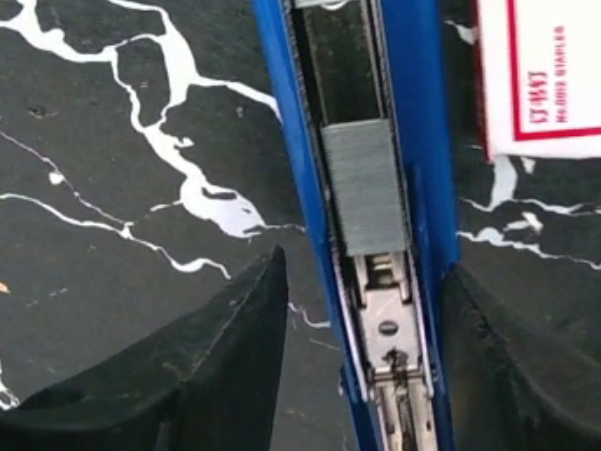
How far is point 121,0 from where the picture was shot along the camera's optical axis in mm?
140

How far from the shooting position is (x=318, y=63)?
11.4 cm

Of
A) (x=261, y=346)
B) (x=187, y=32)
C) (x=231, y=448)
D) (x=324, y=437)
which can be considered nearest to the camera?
(x=231, y=448)

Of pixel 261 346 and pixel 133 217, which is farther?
pixel 133 217

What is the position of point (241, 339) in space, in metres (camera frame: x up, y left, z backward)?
(-0.016, 0.008, -0.100)

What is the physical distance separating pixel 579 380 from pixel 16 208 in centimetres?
13.4

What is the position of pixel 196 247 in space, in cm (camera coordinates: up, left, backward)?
(-0.5, 2.4, -16.7)

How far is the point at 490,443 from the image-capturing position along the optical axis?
0.082m

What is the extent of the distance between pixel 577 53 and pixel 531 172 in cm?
3.6

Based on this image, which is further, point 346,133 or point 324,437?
point 324,437

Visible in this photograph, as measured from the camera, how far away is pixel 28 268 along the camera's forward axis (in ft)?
0.576

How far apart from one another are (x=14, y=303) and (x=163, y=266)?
41mm

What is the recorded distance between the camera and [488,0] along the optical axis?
116 mm

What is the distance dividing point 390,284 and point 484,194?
3.6 cm

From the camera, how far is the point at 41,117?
15.5 cm

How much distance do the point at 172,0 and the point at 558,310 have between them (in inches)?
4.53

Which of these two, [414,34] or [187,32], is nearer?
[414,34]

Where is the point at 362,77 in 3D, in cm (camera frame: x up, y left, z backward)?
(2.5, -1.0, -11.4)

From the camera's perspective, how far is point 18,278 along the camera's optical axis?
17.7cm

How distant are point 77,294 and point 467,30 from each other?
114 mm

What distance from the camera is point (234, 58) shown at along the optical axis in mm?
143

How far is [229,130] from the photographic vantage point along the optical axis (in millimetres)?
151

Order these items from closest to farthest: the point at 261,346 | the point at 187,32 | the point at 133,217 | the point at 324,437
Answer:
1. the point at 261,346
2. the point at 187,32
3. the point at 133,217
4. the point at 324,437
